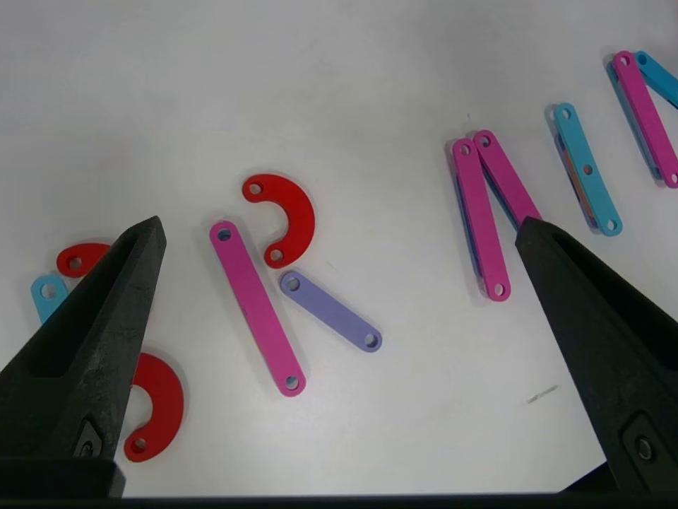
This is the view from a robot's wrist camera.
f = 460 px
Question: Does the camera see the spot at x=4, y=146 from a shorter distance than the spot at x=623, y=428? Write 1 for yes and 0 for no.
Answer: 0

Question: Let me know the depth of the spot at x=149, y=462. [centimetres] Number only.
Answer: 29

Question: In this photo, does the spot at x=450, y=73 lie less than 80 cm from the point the shot was taken from? Write 1 for yes and 0 for no.
Answer: 1

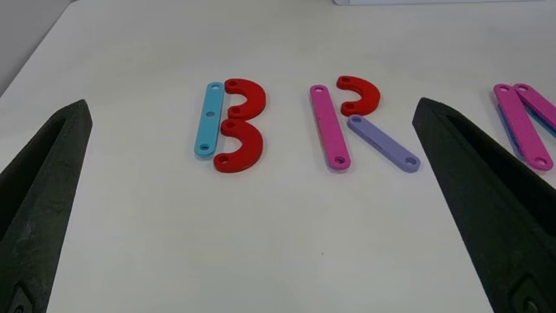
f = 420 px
Question: Does the camera see the spot at x=545, y=221 from a shorter distance than the spot at x=134, y=32? Write 1 for yes and 0 for no.
Answer: 1

Question: Let me know the depth of the spot at x=131, y=41. [centimetres] Number only.
Answer: 56

Question: In this photo, does the spot at x=537, y=280 lie less than 20 cm from the point the shot was taken from? Write 1 for yes and 0 for no.
Answer: 1

